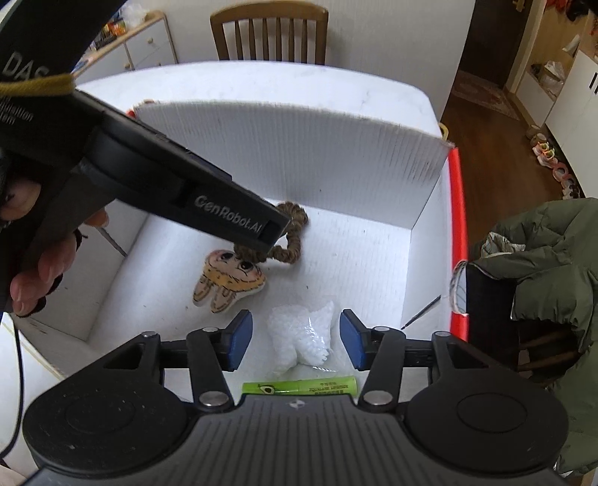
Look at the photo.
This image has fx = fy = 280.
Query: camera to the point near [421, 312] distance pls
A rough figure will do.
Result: It's about 0.17 m away.
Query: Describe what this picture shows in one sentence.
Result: A hand-held black gripper is positioned over an open white box containing a few small items, including a cartoon-faced object and a clear plastic bag.
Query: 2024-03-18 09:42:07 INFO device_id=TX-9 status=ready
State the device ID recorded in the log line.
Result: TX-9
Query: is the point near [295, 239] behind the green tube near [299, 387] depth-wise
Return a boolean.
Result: true
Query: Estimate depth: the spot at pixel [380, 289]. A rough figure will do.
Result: 0.23 m from the camera.
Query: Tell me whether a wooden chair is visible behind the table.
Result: Yes, a wooden chair back is visible behind the table.
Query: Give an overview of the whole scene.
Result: A black gripper with blue-tipped fingers reaches over an open box with a white interior holding a few small items. The box is in an indoor room with a white table and a wooden chair behind it. To the right are a dark green jacket, a wood-look floor and some shoes near a doorway.
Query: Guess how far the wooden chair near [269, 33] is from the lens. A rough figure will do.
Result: That's 0.84 m.
